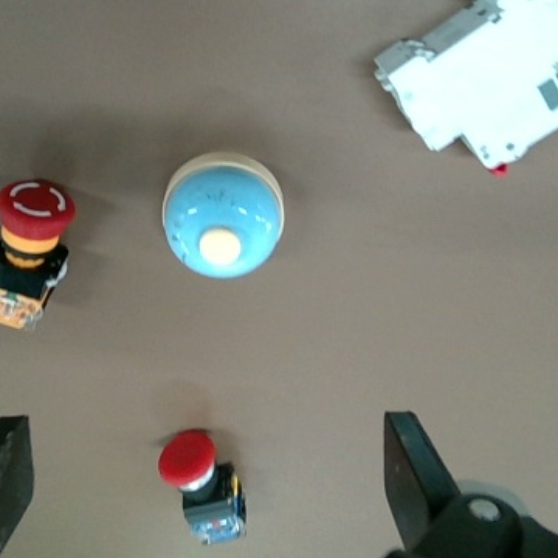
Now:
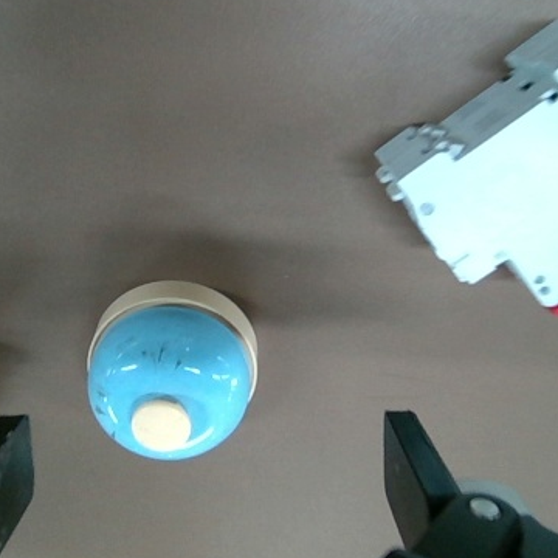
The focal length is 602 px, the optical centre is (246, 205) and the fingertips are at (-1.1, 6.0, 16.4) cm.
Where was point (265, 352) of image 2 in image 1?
[290, 207]
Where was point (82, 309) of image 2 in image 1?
[158, 173]
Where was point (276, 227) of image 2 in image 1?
[301, 113]
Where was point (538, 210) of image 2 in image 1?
[483, 98]
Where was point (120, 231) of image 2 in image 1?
[185, 114]
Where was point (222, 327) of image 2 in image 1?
[261, 183]
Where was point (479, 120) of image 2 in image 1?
[447, 35]
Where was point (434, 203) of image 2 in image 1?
[413, 92]
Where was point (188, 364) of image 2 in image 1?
[238, 205]
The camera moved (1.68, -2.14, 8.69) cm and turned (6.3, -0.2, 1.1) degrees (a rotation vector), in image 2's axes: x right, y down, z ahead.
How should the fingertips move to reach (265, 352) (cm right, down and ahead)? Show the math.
Match in image 1: (290, 207)
Lens distortion: small
With the camera's turn undone = (290, 207) rotated by (-6.3, 0.2, -1.1) degrees = (293, 273)
Shift in y = 273 − 352 = -79 px
Pixels from centre = 273 − 205 = 68 px
Depth = (focal length × move down − pixels from centre × move ahead) ÷ shift = (602 × (-2.14) − 68 × 8.69) ÷ (-79) = (-1288.28 − 590.92) ÷ (-79) = -1879.2 ÷ (-79) = 23.8 cm
Right of the camera = (x − centre x) × depth ÷ focal length = (265 − 246) × 23.8 ÷ 602 = 0.8 cm
Down from the camera = (y − centre y) × depth ÷ focal length = (352 − 205) × 23.8 ÷ 602 = 5.8 cm
From the fingertips = (right, down, depth) − fingertips = (0.8, 5.8, 23.8) − (-1.1, 6.0, 16.4) = (1.9, -0.2, 7.4) cm
Between the fingers? no
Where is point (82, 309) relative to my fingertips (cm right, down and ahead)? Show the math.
Match in image 1: (158, 173)
Lens distortion: small
With the camera's turn undone = (158, 173) rotated by (-6.3, 0.2, -1.1) degrees = (160, 241)
Shift in x = 160 − 82 = 78 px
Pixels from centre = 160 − 246 = -86 px
Depth = (focal length × move right − pixels from centre × move ahead) ÷ shift = (602 × 1.68 − (-86) × 8.69) ÷ 78 = (1011.36 − (-747.34)) ÷ 78 = 1758.7 ÷ 78 = 22.5 cm
Right of the camera = (x − centre x) × depth ÷ focal length = (82 − 246) × 22.5 ÷ 602 = -6.1 cm
Down from the camera = (y − centre y) × depth ÷ focal length = (309 − 205) × 22.5 ÷ 602 = 3.9 cm
From the fingertips = (right, down, depth) − fingertips = (-6.1, 3.9, 22.5) − (-1.1, 6.0, 16.4) = (-5.0, -2.1, 6.1) cm
Between the fingers? no
